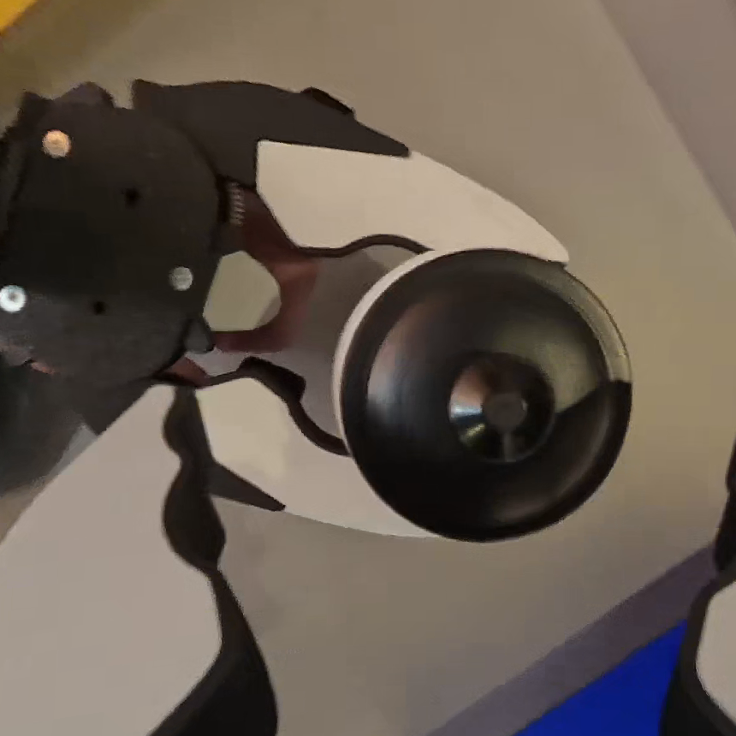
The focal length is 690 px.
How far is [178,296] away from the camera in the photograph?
197 millimetres

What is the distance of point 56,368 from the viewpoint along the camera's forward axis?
19.9 centimetres

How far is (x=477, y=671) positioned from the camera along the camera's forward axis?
14.32 inches

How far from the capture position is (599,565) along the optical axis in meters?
0.358

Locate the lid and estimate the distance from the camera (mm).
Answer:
[486,394], 138 mm

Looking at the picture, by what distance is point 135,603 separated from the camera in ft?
0.264

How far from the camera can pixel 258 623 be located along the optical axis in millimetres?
366

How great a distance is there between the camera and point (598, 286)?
0.351m
